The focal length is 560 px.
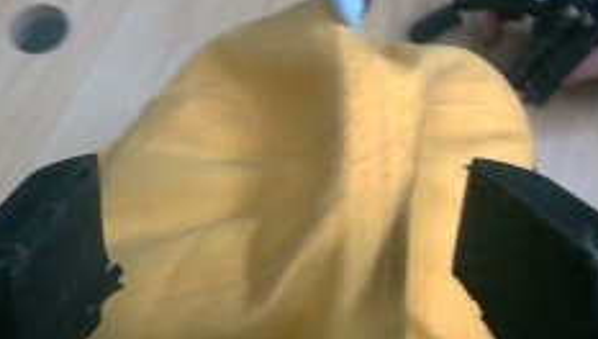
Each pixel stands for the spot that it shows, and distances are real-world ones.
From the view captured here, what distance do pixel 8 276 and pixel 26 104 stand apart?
408 millimetres

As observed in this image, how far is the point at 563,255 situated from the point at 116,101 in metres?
0.403

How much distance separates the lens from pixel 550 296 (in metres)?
0.082

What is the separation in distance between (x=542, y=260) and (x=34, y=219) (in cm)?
7.2

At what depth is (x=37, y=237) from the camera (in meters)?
0.070

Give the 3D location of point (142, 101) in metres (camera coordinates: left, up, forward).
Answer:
(0.126, 0.054, 0.436)

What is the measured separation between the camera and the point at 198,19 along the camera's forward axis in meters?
0.471

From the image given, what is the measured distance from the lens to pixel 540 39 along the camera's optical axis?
41.0 cm

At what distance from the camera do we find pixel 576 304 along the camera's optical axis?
0.252 feet

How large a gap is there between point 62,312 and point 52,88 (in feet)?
1.306

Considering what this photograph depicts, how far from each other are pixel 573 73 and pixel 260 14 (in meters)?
0.243

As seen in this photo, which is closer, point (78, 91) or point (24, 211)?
point (24, 211)

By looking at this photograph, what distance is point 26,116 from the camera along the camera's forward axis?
1.373 ft

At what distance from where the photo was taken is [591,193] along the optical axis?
455mm

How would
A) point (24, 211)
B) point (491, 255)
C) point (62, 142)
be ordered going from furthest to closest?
point (62, 142), point (491, 255), point (24, 211)

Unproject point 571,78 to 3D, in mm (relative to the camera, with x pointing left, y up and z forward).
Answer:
(-194, 66, 429)

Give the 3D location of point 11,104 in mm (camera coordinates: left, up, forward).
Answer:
(229, 52, 420)

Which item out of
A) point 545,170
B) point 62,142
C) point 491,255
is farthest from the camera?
point 545,170

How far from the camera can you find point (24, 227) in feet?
0.232

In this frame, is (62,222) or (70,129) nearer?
(62,222)

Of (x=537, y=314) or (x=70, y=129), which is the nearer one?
(x=537, y=314)

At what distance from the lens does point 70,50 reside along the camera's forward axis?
1.459 feet
